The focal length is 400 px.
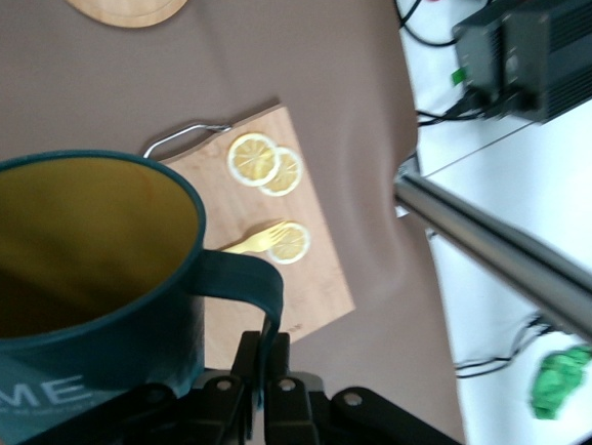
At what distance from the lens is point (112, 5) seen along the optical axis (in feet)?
1.11

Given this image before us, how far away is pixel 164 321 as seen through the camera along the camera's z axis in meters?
0.10

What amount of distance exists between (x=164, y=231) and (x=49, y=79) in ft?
1.01

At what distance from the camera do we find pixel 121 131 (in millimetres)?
394

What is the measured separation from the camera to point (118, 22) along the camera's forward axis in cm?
34.4

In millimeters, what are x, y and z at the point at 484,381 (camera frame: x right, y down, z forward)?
(420, 354, 884)

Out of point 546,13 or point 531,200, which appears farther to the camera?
point 531,200

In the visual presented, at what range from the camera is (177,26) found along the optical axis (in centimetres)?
37.1

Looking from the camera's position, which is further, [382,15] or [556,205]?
[556,205]

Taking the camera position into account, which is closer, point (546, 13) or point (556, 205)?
point (546, 13)

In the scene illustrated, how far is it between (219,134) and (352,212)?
8.10 inches

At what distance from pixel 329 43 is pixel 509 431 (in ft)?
3.55

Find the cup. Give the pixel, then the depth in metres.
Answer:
[73,288], 0.148 metres

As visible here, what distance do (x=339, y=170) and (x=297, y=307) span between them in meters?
0.20

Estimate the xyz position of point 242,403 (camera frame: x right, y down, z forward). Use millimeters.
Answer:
(-16, 53, 117)

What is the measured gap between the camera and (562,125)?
0.63 m

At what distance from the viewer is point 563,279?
335 mm

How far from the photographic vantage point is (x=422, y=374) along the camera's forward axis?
0.77m
